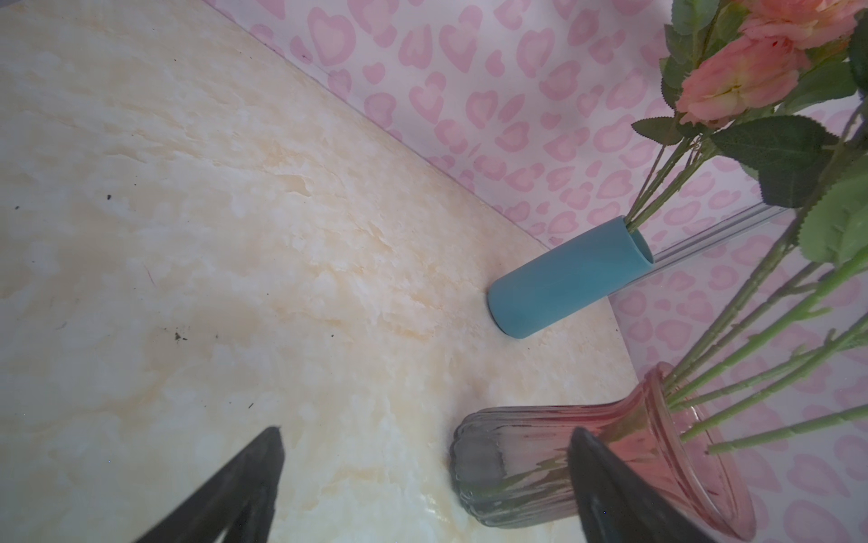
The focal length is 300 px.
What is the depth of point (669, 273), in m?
0.810
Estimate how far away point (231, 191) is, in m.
0.316
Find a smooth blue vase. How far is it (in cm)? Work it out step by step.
Location: (607, 257)
Edges: (553, 249), (583, 306)
Apparent span = √((583 − 553)² + (306 − 249)²) = 64 px
Real span ≈ 8.3 cm
Distance from the camera = focal length × real span ÷ apparent span = 300 × 8.3 ÷ 64 = 38.9 cm
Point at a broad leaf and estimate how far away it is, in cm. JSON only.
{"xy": [658, 127], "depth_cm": 36.4}
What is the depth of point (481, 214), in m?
0.625
